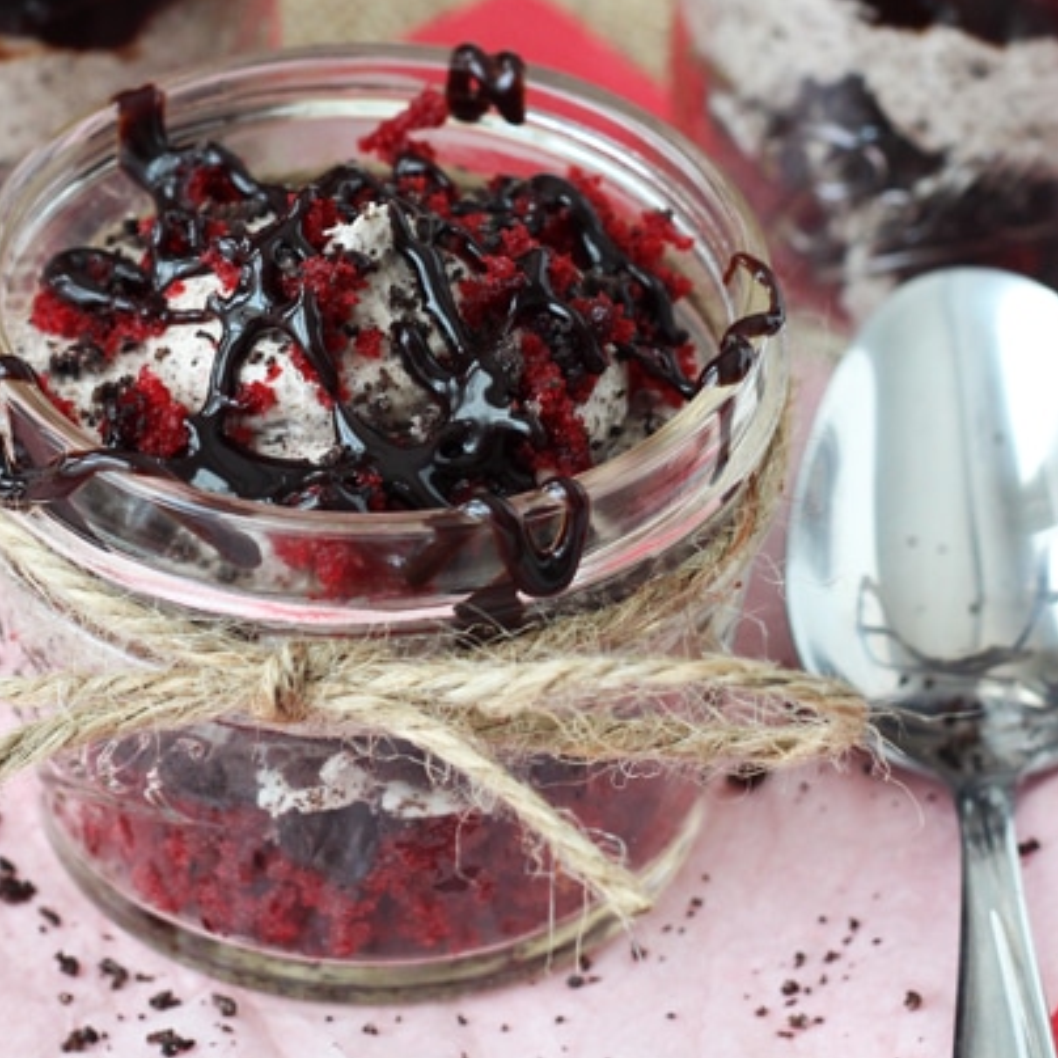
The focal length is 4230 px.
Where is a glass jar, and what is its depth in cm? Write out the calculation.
Pixel: (399, 582)
Edge pixels: (320, 991), (407, 48)
Apparent size = √((407 - 320)² + (991 - 48)²) = 947 px
Physical size ≈ 9.4 cm
Depth = focal length × physical size / apparent size = 4230 × 9.4 / 947 = 42.0 cm
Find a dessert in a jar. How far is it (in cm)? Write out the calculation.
Pixel: (367, 488)
Edge pixels: (336, 991), (391, 48)
Apparent size = √((391 - 336)² + (991 - 48)²) = 945 px
Physical size ≈ 9.3 cm
Depth = focal length × physical size / apparent size = 4230 × 9.3 / 945 = 41.6 cm
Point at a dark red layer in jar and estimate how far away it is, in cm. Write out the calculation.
Pixel: (344, 857)
Edge pixels: (66, 847), (653, 862)
Apparent size = √((653 - 66)² + (862 - 847)²) = 587 px
Physical size ≈ 5.8 cm
Depth = focal length × physical size / apparent size = 4230 × 5.8 / 587 = 41.8 cm
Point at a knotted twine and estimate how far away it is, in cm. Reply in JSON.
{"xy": [370, 676], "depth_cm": 39.4}
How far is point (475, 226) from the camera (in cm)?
42.6
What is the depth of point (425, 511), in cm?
39.4
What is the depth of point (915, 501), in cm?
46.8
